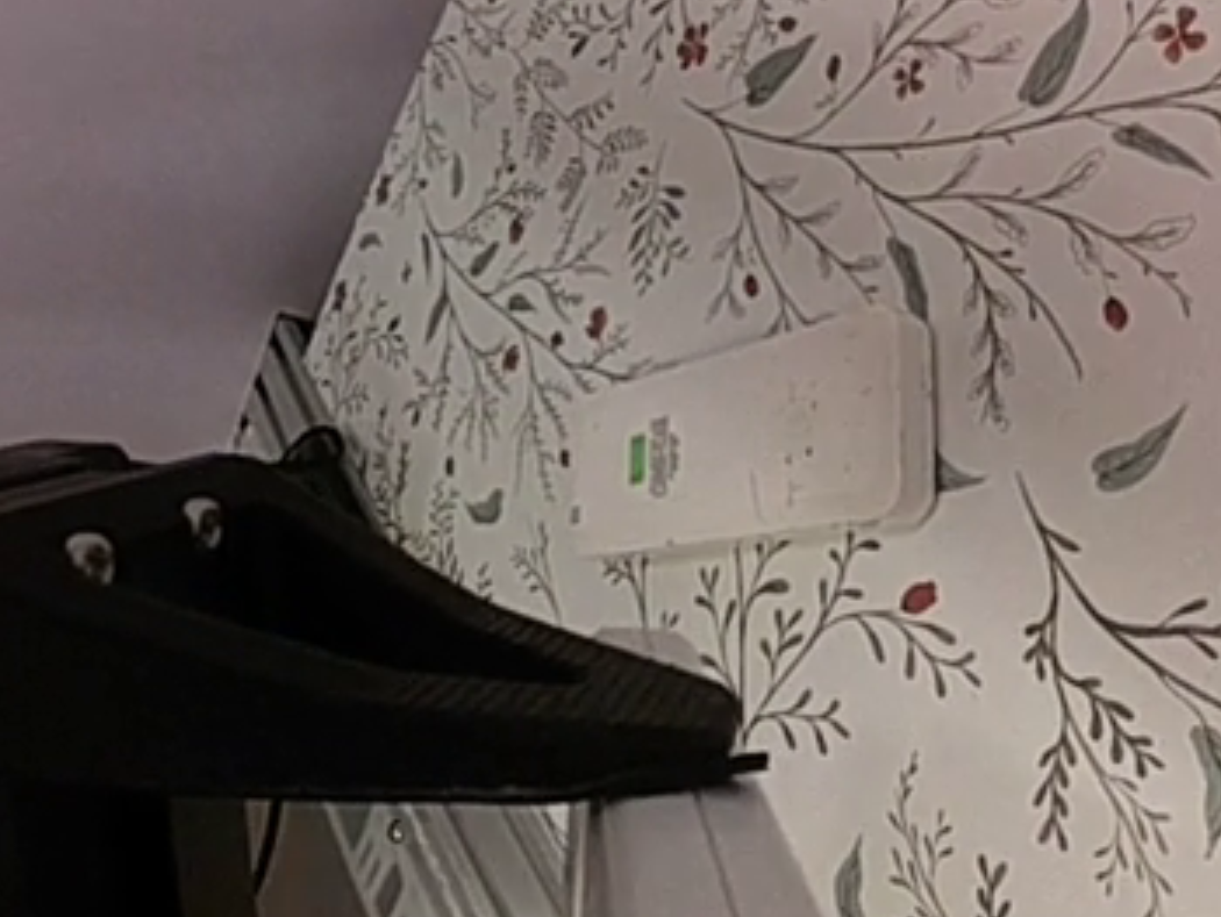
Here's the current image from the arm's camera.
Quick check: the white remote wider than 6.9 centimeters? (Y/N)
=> N.
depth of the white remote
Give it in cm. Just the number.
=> 30.7
